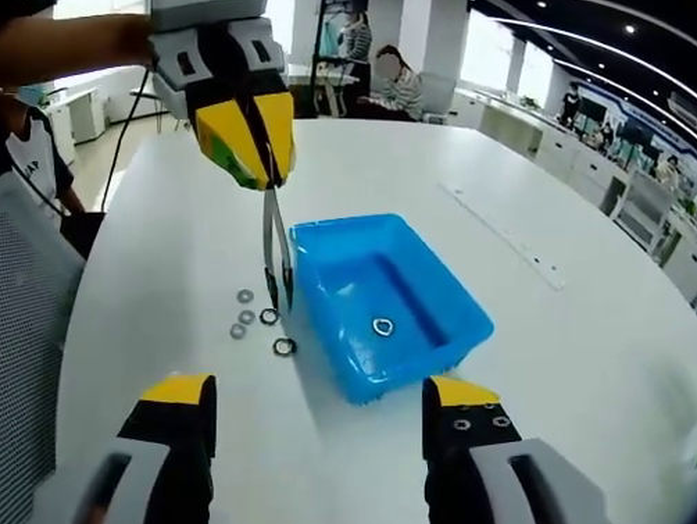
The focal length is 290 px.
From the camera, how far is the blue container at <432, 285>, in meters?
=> Estimated at 0.270m.
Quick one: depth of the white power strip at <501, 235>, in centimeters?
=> It's about 42.0cm away.
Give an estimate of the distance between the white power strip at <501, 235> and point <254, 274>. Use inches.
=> Approximately 14.5in.
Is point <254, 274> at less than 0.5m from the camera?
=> yes
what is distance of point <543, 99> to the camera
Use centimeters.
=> It's about 413.4cm away.
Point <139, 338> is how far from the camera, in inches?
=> About 8.0in.
